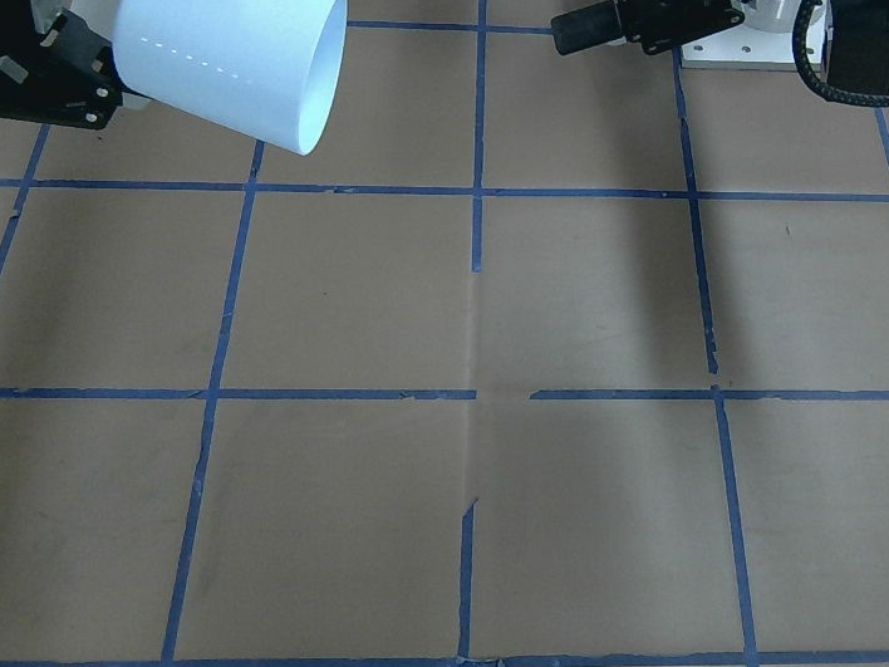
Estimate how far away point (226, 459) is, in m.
0.81
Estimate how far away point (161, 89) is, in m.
0.41
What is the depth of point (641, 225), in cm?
95.2
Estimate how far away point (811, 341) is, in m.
0.90
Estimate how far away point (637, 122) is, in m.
1.03
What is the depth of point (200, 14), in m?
0.36
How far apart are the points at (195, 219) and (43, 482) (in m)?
0.30
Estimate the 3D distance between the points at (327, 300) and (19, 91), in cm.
49.8
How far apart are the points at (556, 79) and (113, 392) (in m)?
0.59
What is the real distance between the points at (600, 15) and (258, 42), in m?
0.20
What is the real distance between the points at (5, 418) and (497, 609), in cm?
49.4
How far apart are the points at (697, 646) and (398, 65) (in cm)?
70.9
